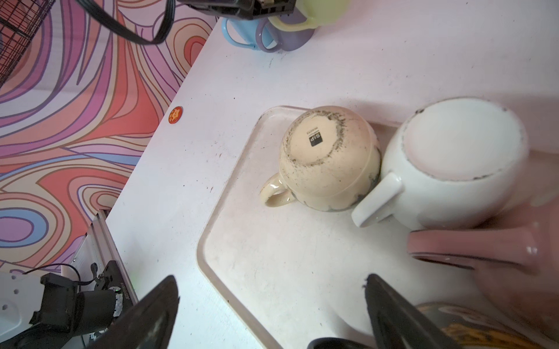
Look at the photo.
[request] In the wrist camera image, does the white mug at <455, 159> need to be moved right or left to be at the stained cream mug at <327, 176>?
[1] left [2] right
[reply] 1
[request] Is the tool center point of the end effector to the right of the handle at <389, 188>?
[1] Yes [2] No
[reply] 2
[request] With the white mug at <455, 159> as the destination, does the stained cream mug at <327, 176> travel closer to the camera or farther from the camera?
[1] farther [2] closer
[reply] 2
